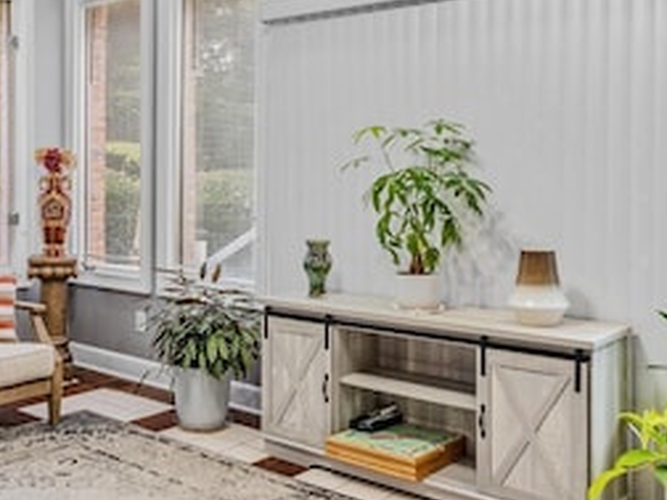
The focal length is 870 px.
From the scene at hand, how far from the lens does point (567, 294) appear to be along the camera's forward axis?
363cm

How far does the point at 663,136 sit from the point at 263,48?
6.71ft

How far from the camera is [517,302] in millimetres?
3448

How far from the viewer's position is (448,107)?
3.88 meters

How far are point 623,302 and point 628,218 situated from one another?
12.7 inches

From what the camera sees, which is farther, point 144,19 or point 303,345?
point 144,19

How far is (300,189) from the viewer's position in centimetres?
438

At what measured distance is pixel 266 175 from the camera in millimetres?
4521

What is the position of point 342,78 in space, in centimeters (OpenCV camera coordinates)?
(3, -84, 419)

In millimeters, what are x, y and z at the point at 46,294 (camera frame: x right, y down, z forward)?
(-1782, 277, 5228)

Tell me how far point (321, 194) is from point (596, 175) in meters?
1.34

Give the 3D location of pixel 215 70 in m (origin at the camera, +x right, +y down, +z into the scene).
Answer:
(-0.70, -1.06, 4.97)

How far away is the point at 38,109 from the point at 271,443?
110 inches

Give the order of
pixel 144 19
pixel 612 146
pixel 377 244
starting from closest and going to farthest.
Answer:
pixel 612 146 → pixel 377 244 → pixel 144 19

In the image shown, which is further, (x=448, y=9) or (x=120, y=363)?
(x=120, y=363)

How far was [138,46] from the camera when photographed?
5306 millimetres

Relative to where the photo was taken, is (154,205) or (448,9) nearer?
(448,9)

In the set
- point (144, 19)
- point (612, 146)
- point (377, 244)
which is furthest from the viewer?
point (144, 19)

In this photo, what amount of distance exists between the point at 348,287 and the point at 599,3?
1684 millimetres

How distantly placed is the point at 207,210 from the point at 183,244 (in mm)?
285

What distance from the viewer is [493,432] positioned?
343 cm

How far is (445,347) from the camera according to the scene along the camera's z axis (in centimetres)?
397

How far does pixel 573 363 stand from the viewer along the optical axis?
3.23 m
